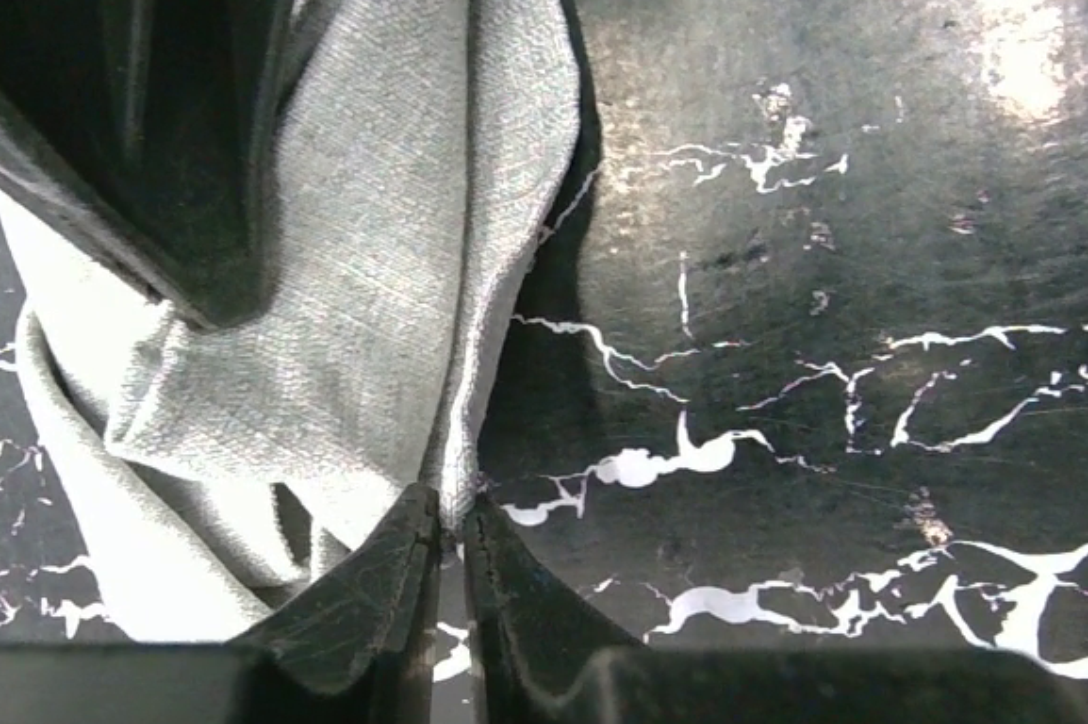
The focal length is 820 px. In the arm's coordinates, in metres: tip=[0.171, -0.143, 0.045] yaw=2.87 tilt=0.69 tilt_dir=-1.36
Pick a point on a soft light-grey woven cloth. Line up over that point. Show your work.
Soft light-grey woven cloth: pixel (325, 398)
Where the gripper would land: (506, 447)
Error right in the picture ≈ -0.021 m
Error up in the picture ≈ 0.019 m
Picture right, in the arm's axes = (cos(yaw), sin(yaw)) = (cos(2.87), sin(2.87)) = (-0.963, 0.268)
Picture up, in the arm's axes = (-sin(yaw), cos(yaw)) = (-0.268, -0.963)
Move = error right · picture right + error up · picture up = -0.021 · (-0.963, 0.268) + 0.019 · (-0.268, -0.963) = (0.015, -0.024) m
Goal = tip + move = (0.171, -0.143) + (0.015, -0.024) = (0.186, -0.167) m
Length of the move = √(0.015² + (-0.024)²) = 0.028 m
Already lined up (within 0.02 m)? 0.028 ≥ 0.02, so no
